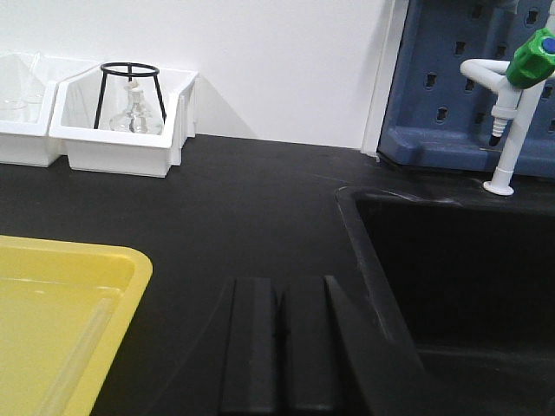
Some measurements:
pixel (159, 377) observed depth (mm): 301
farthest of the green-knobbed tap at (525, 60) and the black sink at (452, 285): black sink
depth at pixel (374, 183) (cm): 66.7
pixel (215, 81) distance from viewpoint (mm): 759
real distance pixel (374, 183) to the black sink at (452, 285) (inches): 7.9
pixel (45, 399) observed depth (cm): 27.9
